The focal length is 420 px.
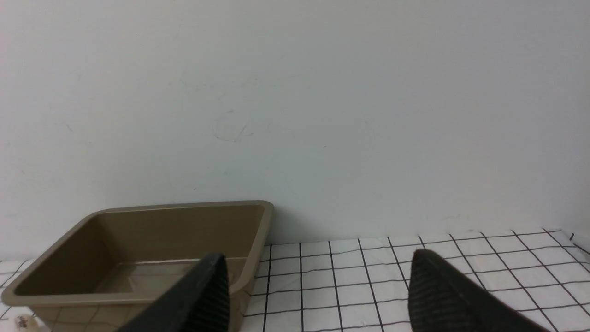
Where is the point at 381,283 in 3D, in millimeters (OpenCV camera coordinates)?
(108, 153, 582)

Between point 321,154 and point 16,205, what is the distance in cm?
51.5

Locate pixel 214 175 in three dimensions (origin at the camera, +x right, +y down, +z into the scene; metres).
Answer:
(-0.141, 0.003, 0.657)

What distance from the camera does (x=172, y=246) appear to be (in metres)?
0.68

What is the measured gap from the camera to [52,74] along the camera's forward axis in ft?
1.98

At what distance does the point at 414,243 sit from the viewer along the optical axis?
66.1 cm

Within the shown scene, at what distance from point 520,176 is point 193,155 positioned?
49.6 centimetres

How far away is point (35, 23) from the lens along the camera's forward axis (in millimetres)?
574

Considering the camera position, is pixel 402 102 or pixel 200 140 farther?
pixel 200 140

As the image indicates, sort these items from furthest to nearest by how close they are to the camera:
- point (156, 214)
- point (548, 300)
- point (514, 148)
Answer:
point (156, 214)
point (514, 148)
point (548, 300)

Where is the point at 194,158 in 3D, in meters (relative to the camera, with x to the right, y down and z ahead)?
(-0.169, -0.024, 0.647)

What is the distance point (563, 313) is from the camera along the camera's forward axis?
1.631ft

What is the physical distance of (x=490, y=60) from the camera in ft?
1.85

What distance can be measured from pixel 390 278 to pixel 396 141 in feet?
0.65

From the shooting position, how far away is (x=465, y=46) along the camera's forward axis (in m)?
0.56

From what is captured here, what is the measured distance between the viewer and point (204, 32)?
0.57m

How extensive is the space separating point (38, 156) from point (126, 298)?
33.5 centimetres

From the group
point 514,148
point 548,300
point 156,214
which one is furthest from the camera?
point 156,214

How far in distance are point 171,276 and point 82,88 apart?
0.31 metres

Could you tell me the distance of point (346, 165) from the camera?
2.094 feet

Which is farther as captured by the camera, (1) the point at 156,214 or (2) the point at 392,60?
(1) the point at 156,214

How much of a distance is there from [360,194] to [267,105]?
0.20 meters
